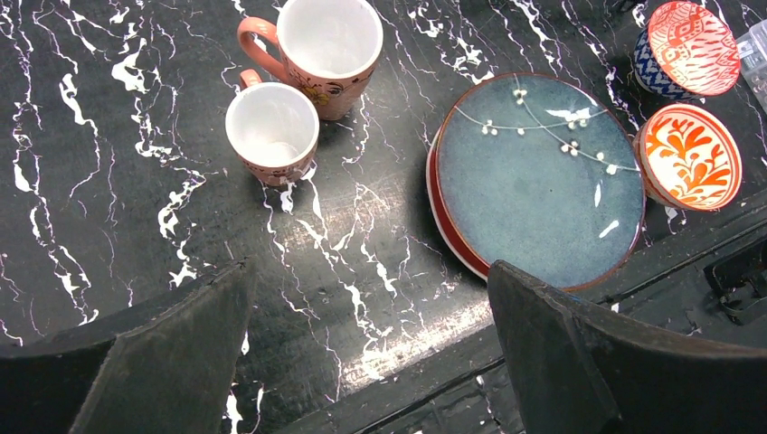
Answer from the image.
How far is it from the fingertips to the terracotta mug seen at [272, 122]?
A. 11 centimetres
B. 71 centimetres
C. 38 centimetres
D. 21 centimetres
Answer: D
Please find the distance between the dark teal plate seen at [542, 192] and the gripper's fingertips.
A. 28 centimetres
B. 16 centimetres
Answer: A
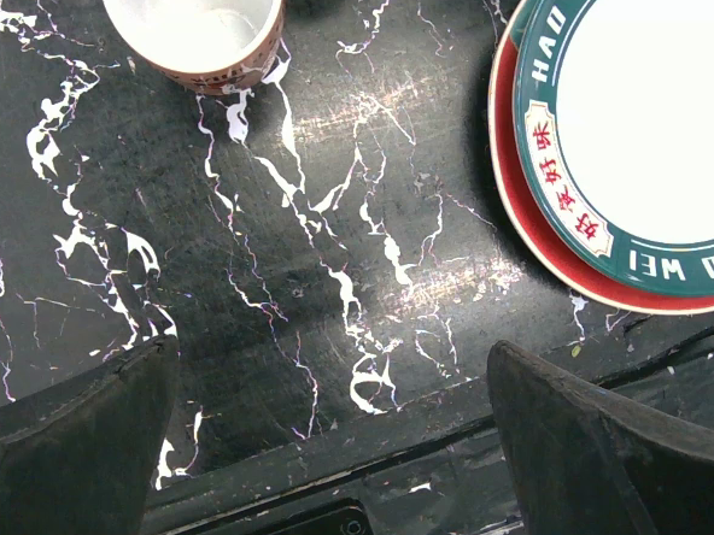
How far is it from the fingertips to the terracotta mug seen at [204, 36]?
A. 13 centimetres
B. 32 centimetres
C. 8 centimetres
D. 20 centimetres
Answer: A
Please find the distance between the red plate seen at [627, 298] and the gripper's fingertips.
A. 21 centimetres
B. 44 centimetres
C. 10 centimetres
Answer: A
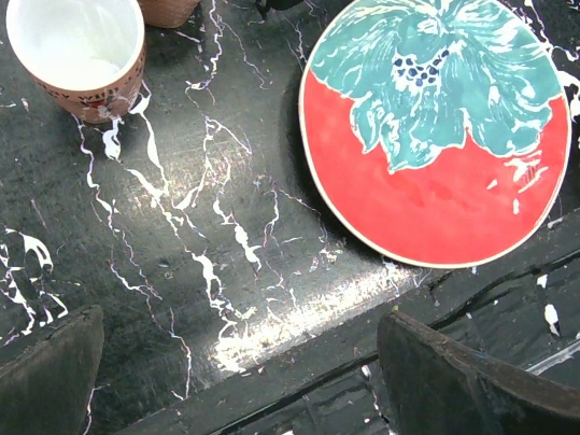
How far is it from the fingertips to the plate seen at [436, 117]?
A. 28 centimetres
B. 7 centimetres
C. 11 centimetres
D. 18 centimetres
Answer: A
